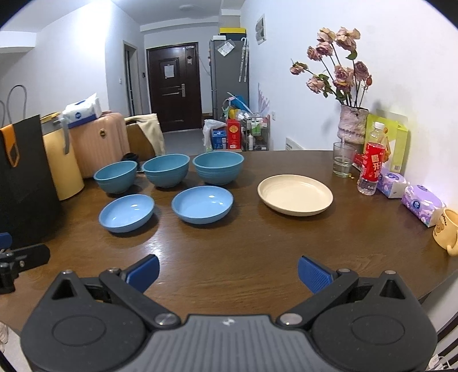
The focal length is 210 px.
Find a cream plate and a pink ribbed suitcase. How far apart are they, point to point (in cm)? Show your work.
Cream plate: at (290, 194), depth ≈ 57.0 cm
Pink ribbed suitcase: at (100, 142), depth ≈ 67.5 cm
Gap across the image ≈ 68.9 cm
Depth gap = 67.5 - 57.0 = 10.5 cm
Total distance = √(gap across the image² + depth gap²) = √(68.9² + 10.5²) = 69.7 cm
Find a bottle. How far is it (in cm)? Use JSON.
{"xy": [375, 147], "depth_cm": 49.0}
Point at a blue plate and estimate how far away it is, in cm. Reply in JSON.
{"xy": [124, 215], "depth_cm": 51.1}
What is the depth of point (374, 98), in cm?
64.2
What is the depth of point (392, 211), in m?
0.491
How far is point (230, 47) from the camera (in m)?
2.573
